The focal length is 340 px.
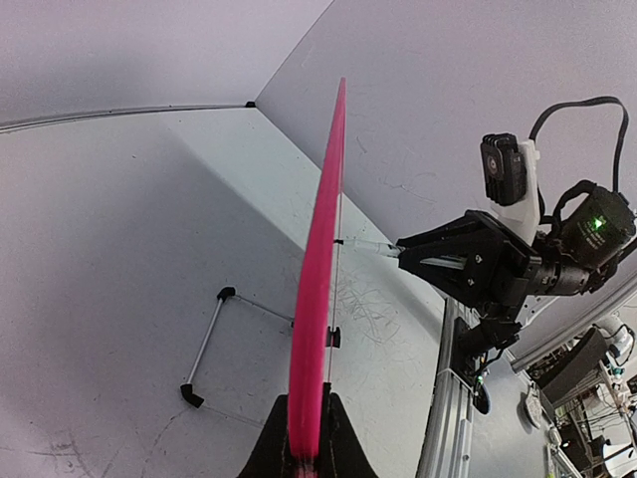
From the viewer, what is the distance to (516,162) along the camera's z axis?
0.22 metres

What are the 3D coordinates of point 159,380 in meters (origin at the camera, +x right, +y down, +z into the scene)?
(-0.142, 0.140, 0.279)

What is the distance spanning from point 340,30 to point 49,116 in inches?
27.00

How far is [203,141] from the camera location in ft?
1.96

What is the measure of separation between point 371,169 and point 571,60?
1.900ft

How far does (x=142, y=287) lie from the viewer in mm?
334

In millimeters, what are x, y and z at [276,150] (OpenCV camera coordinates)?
(-78, -189, 766)

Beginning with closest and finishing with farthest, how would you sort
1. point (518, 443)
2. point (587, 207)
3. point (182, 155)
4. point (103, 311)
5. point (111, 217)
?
point (587, 207) < point (103, 311) < point (111, 217) < point (182, 155) < point (518, 443)

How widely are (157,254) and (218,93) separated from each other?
1.661ft

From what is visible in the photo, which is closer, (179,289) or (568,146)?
(179,289)

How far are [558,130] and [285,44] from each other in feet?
2.29

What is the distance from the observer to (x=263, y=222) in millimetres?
553

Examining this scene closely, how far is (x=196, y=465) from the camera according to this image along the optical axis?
0.24 metres

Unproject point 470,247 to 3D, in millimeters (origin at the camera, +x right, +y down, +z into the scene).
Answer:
(127, 12, 249)

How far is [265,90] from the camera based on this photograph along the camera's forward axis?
2.894 ft

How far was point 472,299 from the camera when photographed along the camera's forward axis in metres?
0.26

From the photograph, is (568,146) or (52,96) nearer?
(52,96)

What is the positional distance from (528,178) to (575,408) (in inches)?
131.74

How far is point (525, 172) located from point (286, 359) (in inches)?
12.93

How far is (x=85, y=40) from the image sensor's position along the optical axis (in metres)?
0.36

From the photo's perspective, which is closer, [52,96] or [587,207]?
[587,207]

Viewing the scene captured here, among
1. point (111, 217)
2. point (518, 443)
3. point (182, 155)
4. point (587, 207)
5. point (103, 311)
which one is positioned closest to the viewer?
point (587, 207)

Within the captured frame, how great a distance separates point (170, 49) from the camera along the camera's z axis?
509mm
